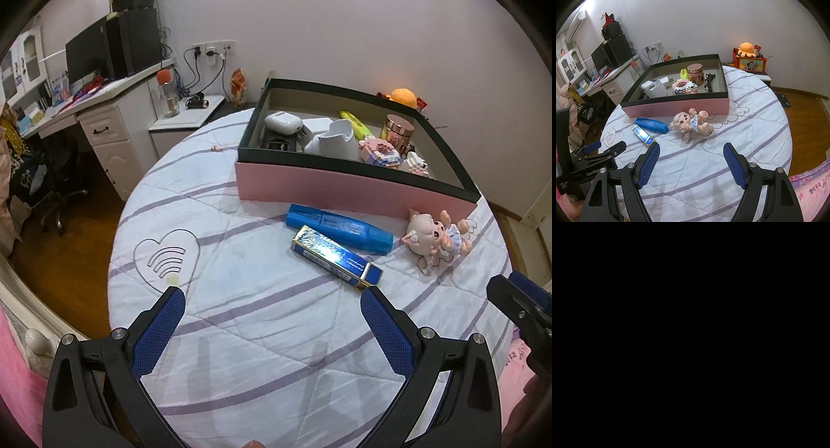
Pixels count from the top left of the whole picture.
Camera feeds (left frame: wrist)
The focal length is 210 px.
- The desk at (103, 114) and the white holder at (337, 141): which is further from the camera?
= desk
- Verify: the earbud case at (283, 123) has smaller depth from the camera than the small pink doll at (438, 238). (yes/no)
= no
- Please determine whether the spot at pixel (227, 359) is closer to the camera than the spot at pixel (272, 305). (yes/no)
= yes
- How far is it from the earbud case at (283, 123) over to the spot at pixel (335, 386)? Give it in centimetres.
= 27.0
